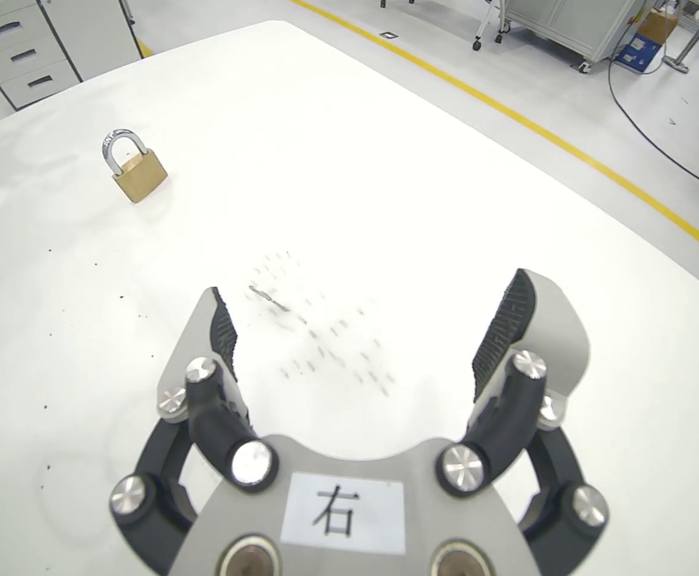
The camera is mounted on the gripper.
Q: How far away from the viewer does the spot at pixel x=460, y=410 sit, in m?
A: 0.198 meters.
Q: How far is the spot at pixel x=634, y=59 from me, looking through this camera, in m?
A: 2.111 meters.
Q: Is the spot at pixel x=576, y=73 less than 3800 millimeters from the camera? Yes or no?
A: Yes.
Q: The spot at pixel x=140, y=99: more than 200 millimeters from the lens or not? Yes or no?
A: Yes.
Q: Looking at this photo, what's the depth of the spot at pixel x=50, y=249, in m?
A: 0.242 meters.
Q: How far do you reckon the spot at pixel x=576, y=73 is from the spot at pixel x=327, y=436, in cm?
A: 305.8 centimeters.
